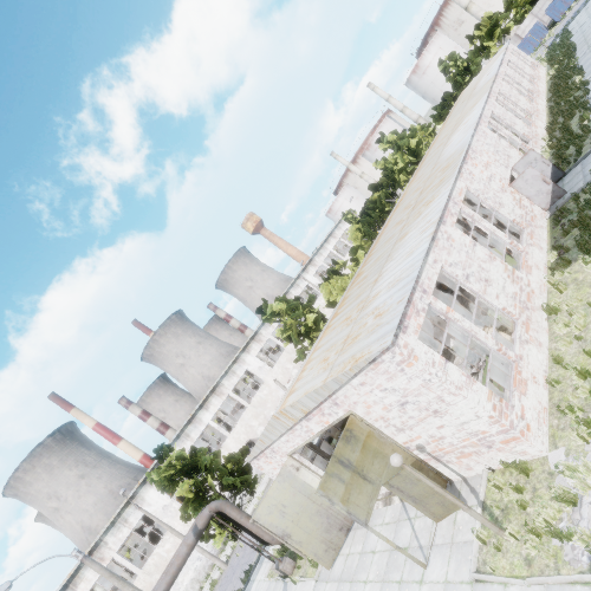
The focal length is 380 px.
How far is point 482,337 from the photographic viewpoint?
11.1 metres

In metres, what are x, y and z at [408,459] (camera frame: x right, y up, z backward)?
(3.65, -5.29, -11.86)

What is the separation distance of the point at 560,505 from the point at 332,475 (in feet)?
18.1

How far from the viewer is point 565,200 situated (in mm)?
17427

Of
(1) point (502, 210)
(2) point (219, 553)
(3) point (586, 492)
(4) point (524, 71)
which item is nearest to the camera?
(3) point (586, 492)

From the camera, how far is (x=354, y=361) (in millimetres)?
10437

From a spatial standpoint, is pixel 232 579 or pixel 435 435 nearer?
pixel 435 435

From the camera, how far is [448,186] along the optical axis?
52.7 ft

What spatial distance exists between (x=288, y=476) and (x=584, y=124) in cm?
2349

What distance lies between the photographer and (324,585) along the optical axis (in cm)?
1464

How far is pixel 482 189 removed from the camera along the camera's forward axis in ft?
56.3

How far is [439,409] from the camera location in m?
10.1

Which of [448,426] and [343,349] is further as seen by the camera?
[343,349]

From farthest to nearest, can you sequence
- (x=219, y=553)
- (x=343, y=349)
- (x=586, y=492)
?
(x=219, y=553) → (x=343, y=349) → (x=586, y=492)

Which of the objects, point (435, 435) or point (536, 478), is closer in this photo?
point (536, 478)

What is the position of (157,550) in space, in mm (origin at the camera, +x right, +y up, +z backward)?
(-11997, -22334, -31829)

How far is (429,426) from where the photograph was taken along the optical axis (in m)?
10.7

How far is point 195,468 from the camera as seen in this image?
822 inches

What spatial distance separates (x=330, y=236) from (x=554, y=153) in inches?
1755

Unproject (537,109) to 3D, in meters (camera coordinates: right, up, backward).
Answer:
(18.63, 14.21, -29.93)

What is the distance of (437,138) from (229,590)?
3812 centimetres

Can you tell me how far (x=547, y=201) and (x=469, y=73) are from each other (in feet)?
212

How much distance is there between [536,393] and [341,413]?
570cm
